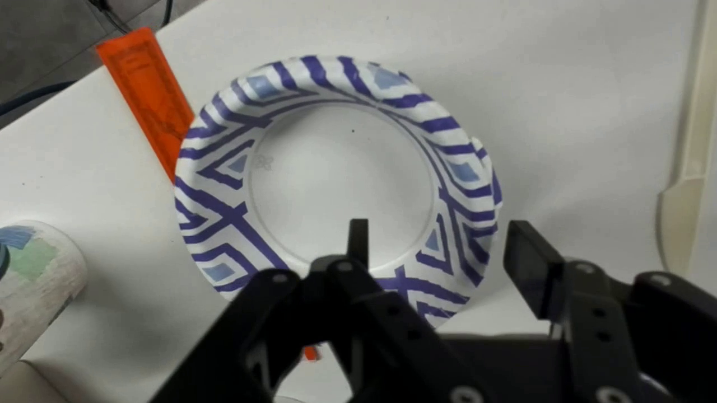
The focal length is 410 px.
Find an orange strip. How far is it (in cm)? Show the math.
Pixel: (148, 94)
Edges: (133, 114), (180, 87)
Span in pixels = √((180 − 133)² + (114 − 87)²) = 54 px
Actual span ≈ 2.9 cm
Depth = focal length × actual span ÷ span in pixels = 410 × 2.9 ÷ 54 = 22.0 cm
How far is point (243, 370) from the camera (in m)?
0.08
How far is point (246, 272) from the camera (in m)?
0.22
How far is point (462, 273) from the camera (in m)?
0.19
